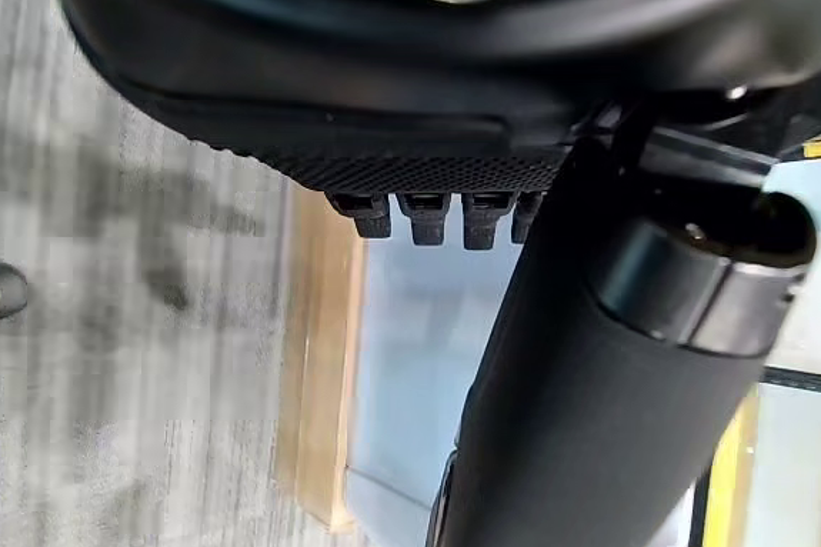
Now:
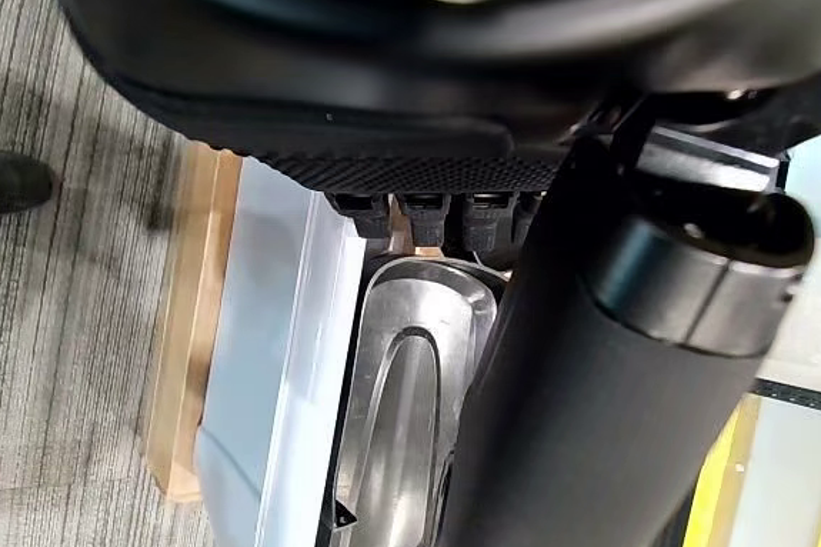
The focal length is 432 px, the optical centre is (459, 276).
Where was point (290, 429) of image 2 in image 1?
hidden
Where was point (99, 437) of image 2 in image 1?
[245, 485]
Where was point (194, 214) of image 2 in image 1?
[323, 296]
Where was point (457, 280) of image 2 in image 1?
hidden
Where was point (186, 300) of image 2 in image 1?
[323, 367]
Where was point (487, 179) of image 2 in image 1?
on the gripper
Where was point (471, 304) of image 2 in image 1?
hidden
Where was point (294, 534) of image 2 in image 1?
out of view
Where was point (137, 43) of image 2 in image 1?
on the gripper
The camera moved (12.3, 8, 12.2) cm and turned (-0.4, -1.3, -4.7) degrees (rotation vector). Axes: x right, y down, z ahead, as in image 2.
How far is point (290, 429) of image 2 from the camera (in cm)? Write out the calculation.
Same point in image 1: hidden, so can't triangulate
Depth ≈ 23.6 cm
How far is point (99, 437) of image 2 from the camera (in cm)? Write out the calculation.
Same point in image 1: (245, 485)
Lens distortion: small
With the camera's turn undone = (245, 485) rotated by (0.4, 1.3, 4.7) degrees = (242, 461)
Disparity in x = 242 − 99 = 143 px
Pixels from centre = 242 − 459 = -217 px
Depth = (focal length × move right − pixels from centre × move ahead) ÷ disparity = (432 × 12.3 − (-217) × 12.2) ÷ 143 = (5313.6 − (-2647.4)) ÷ 143 = 7961 ÷ 143 = 55.7 cm
